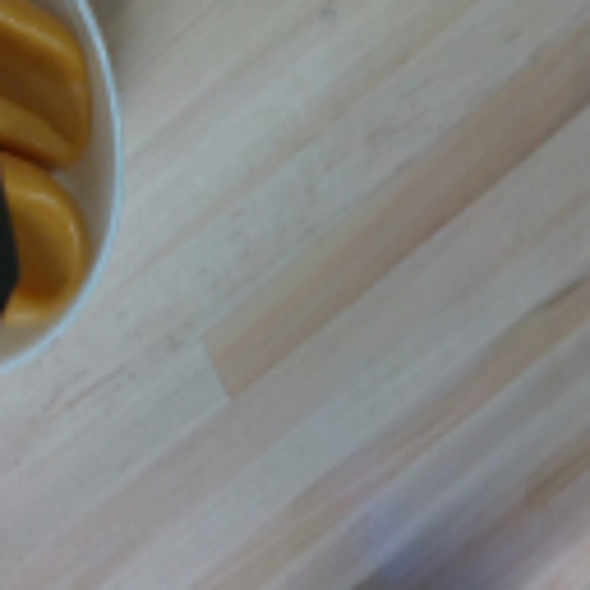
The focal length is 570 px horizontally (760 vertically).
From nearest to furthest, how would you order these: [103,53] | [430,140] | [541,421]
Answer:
1. [103,53]
2. [430,140]
3. [541,421]

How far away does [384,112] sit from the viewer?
0.845 feet

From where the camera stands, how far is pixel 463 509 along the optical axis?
0.377 m

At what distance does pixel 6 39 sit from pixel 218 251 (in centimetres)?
10.4

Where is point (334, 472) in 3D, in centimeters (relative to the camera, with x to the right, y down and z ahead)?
(2.2, 7.7, 32.9)

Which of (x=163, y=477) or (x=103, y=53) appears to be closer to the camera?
(x=103, y=53)

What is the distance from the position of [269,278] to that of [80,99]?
106 millimetres

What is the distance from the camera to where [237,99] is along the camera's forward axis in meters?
0.235

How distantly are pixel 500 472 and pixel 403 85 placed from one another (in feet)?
0.708

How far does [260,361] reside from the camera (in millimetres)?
285

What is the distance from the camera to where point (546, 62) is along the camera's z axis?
0.893 feet

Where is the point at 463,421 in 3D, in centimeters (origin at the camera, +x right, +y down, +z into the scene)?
(10.2, 5.8, 34.8)

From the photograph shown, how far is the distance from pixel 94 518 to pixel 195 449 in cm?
5.6

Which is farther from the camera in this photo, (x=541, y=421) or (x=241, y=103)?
(x=541, y=421)

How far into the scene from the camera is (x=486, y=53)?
26.1cm

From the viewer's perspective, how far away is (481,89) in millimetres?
268

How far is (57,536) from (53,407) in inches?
2.36

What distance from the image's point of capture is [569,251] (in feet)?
1.066

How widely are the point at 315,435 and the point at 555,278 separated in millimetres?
154

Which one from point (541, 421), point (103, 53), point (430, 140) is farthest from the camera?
point (541, 421)

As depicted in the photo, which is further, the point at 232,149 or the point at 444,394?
the point at 444,394

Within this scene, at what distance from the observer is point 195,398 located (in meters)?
0.281

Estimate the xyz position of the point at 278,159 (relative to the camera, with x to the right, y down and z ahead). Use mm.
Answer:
(-7, -44, 250)
